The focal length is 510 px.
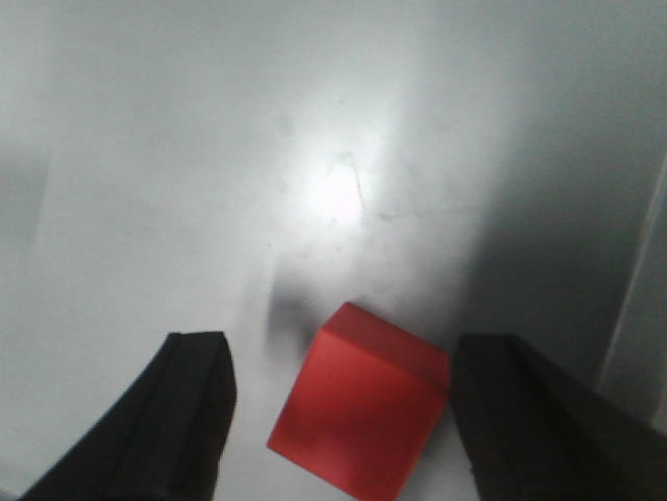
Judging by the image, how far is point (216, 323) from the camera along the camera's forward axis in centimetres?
16.9

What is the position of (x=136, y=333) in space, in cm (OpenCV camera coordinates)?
(-6.8, 3.6, 17.5)

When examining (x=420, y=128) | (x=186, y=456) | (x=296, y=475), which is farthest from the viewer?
(x=296, y=475)

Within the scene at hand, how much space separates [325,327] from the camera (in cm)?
12.7

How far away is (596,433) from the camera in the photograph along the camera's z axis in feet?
0.248

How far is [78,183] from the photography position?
0.573 ft

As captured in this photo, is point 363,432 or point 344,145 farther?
point 344,145

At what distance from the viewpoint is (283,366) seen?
6.59 inches

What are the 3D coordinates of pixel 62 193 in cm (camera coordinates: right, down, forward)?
(-9.3, -1.2, 17.7)

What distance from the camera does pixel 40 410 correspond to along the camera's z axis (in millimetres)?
187

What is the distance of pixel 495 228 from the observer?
0.495 ft

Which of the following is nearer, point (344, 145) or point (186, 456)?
point (186, 456)

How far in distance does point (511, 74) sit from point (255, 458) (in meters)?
0.144

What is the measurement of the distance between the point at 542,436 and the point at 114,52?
0.526 feet

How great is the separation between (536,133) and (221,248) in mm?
100

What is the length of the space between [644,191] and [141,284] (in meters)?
0.154

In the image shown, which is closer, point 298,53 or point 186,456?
point 186,456

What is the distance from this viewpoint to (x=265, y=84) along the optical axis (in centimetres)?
15.6

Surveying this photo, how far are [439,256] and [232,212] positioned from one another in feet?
0.214

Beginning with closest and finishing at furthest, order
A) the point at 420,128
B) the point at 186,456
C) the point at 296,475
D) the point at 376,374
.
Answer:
the point at 186,456, the point at 376,374, the point at 420,128, the point at 296,475

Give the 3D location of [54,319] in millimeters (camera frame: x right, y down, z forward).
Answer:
(-99, 32, 183)

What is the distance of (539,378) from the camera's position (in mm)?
92

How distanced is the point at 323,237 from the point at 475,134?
53mm
